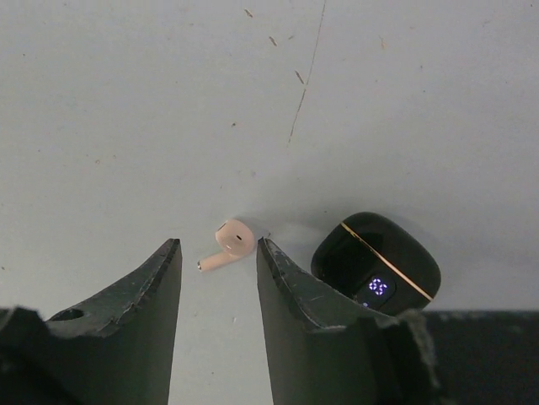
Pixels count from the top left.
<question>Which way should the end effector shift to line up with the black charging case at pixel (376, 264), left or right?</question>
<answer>My answer: right.</answer>
